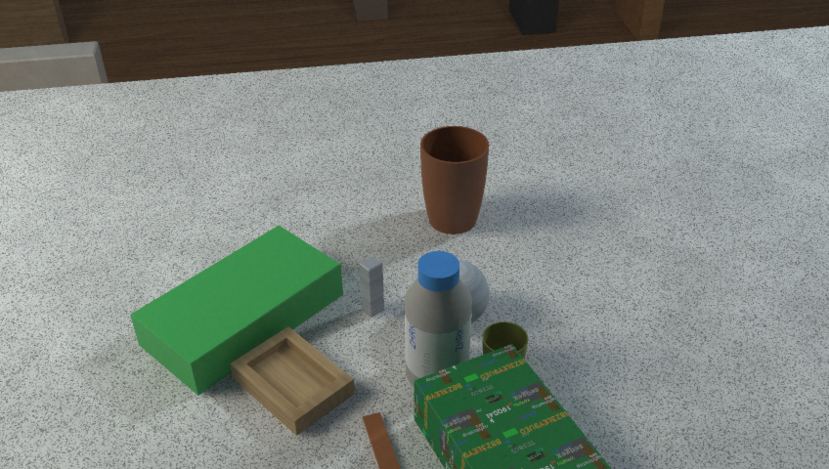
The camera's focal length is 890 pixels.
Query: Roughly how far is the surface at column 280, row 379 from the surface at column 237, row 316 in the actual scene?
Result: About 6.2 centimetres
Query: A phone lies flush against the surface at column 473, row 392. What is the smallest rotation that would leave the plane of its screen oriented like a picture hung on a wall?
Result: About 90 degrees
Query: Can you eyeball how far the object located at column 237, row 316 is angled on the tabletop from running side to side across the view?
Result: About 47 degrees
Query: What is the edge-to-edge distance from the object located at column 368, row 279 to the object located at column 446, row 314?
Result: About 5.6 centimetres
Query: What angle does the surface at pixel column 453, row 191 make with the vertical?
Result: About 3 degrees
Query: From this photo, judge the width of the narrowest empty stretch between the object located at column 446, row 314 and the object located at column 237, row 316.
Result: About 9.4 centimetres
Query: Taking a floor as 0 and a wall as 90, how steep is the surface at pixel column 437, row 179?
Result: About 88 degrees
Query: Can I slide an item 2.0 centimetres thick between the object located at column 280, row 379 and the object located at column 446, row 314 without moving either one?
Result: Yes
